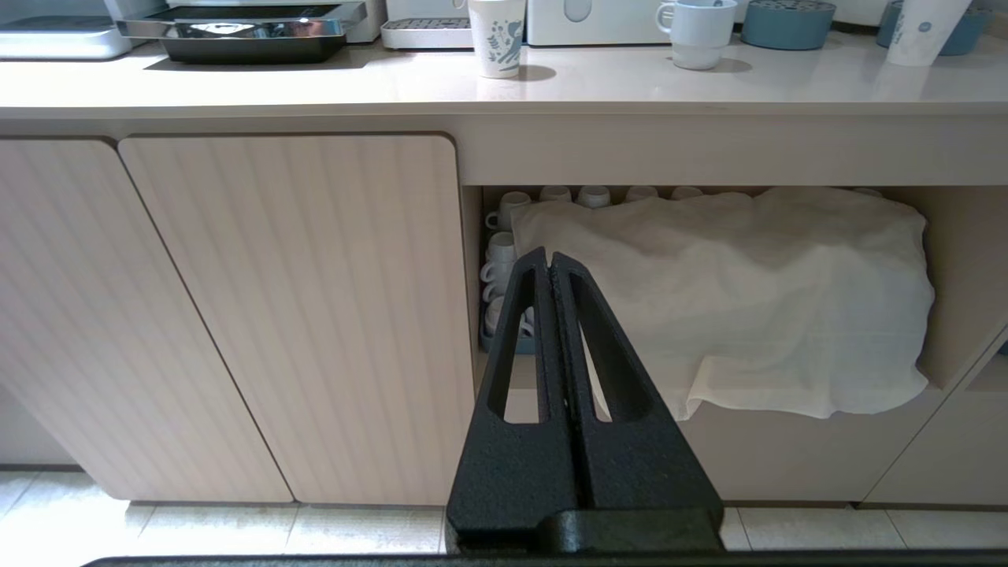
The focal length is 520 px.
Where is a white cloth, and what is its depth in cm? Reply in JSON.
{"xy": [768, 290], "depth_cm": 85.1}
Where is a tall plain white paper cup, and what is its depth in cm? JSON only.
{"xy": [911, 34], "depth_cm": 65.8}
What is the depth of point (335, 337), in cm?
79.6
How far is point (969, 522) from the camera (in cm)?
108.9
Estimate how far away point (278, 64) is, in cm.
71.4
